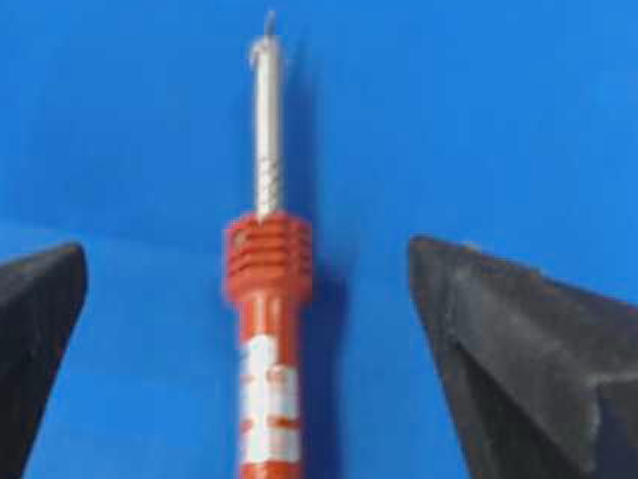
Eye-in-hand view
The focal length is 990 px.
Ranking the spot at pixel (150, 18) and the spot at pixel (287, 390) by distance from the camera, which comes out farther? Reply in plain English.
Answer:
Seen from the camera, of the spot at pixel (150, 18) and the spot at pixel (287, 390) the further one is the spot at pixel (150, 18).
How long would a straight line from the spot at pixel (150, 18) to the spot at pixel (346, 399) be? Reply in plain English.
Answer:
The distance of the spot at pixel (150, 18) from the spot at pixel (346, 399) is about 16.3 cm.
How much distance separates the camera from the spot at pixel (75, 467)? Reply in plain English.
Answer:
Relative to the camera, the spot at pixel (75, 467) sits at a depth of 27.0 cm.
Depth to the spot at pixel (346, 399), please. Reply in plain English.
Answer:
The picture puts the spot at pixel (346, 399) at a depth of 27.0 cm.
